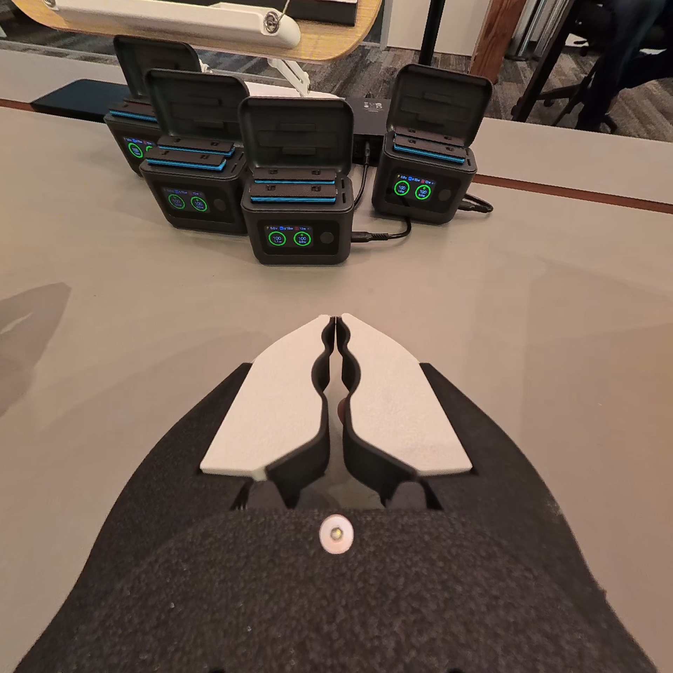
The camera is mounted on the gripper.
Operator: I'm wondering how far pixel (121,461) is from the black hub located at (367,116).
Robot: 38.8 cm
Operator: Say how much deeper pixel (505,24) sits than pixel (121,461).
Robot: 154.4 cm
Operator: Farther one, the black hub located at (367,116) or pixel (173,155)?
Robot: The black hub located at (367,116)
Operator: Could you estimate how far pixel (219,631) is from the camera?
Robot: 3.9 cm
Operator: Let me know whether pixel (410,202) is farther from the camera than 52 cm. Return a boolean.
Robot: False
Operator: Report the depth value at pixel (88,453).
Robot: 14.8 cm
Operator: From the camera, how far is pixel (497,170)?
Robot: 31.7 cm
